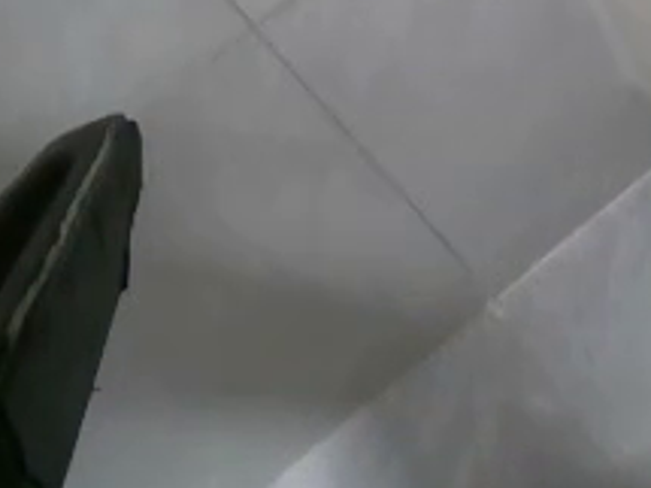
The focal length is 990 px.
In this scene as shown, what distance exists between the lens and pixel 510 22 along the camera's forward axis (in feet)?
2.875

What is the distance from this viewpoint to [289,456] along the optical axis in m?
1.119

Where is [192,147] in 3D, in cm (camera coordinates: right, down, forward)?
(-10.9, -8.2, 84.9)

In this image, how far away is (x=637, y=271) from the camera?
0.969 meters

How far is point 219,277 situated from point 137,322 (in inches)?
3.28

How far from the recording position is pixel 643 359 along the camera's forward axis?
3.014 feet

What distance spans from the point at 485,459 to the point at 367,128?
356 mm

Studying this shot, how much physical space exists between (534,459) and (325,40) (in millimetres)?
444

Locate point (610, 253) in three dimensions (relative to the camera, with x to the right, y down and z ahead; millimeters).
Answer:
(293, 10, 996)

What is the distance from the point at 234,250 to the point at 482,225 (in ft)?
0.845

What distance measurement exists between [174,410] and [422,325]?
0.874 ft

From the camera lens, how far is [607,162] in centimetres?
100.7

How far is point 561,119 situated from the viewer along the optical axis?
961mm

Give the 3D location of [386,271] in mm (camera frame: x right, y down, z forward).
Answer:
(63, 26, 1001)

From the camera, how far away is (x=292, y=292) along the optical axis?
0.980m

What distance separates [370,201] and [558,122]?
20.5 cm

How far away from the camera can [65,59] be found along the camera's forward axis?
0.758m

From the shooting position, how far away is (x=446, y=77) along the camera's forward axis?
88.8cm
